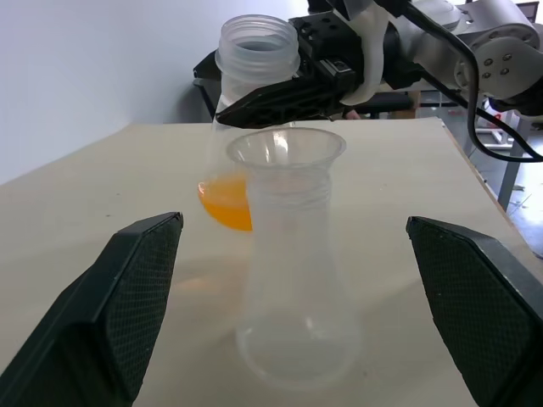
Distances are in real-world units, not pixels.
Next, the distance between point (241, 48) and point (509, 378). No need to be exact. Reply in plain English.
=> Best guess: 19cm.
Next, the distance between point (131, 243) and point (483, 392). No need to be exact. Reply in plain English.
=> Best guess: 8cm.
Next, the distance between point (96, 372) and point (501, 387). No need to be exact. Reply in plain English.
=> Best guess: 8cm.
